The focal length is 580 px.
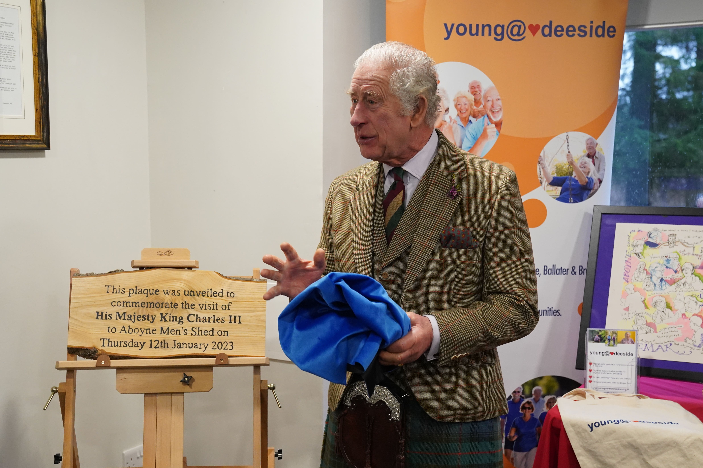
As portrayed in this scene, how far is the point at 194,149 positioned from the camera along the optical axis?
9.13 feet

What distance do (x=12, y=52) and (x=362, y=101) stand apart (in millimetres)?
1530

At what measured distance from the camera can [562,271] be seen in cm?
251

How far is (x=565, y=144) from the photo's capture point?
8.16 ft

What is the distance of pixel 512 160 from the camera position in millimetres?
2527

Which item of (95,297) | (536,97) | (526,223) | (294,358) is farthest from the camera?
(536,97)

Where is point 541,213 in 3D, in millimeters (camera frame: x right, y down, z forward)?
(821, -90, 2523)

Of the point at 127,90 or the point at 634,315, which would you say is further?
the point at 127,90

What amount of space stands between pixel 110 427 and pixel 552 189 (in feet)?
7.46

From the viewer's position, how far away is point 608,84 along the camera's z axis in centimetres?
246

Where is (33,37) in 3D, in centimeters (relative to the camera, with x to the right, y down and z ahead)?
(-125, -77, 229)

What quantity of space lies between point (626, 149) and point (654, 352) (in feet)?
3.96

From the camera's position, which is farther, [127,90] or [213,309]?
[127,90]

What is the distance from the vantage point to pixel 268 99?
260 centimetres

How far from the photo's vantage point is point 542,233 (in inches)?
99.6

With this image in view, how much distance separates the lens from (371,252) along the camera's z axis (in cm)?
156

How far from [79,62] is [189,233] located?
0.89m

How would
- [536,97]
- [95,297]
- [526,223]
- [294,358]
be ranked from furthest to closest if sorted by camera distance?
[536,97], [95,297], [526,223], [294,358]

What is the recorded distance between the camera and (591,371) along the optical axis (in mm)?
1999

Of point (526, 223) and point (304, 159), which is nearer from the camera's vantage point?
point (526, 223)

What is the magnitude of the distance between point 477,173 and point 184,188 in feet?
5.59

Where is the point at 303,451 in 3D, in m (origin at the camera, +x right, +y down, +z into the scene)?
(-0.21, 0.97, 2.60)

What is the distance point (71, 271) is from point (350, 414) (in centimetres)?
117
